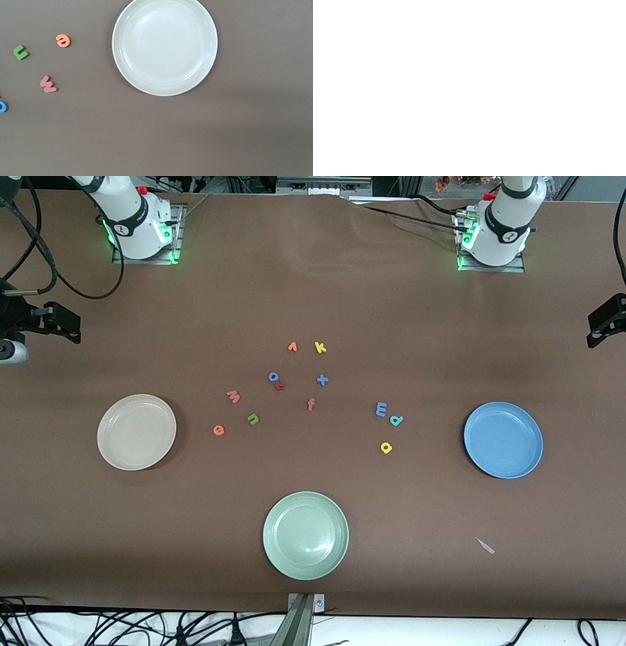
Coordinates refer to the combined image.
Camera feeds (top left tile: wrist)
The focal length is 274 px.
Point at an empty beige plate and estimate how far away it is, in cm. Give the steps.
Pixel: (164, 43)
Edges: (111, 43), (217, 43)
Span in the image = 217 - 111 = 106 px
Real span ≈ 20.0 cm
Distance from the camera = focal length * real span / span in the image = 274 * 20.0 / 106 = 51.7 cm
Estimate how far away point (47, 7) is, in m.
0.529
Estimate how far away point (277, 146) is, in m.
0.581
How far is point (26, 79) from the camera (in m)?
0.563
